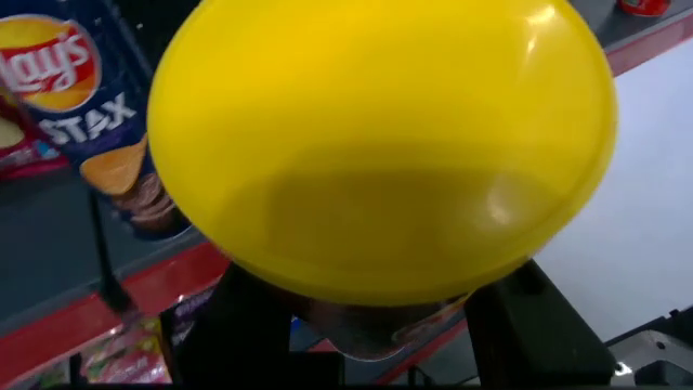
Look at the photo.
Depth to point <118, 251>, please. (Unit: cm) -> Around 29.2cm
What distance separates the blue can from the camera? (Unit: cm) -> Around 20.2cm
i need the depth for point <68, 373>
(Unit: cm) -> Around 60.7cm
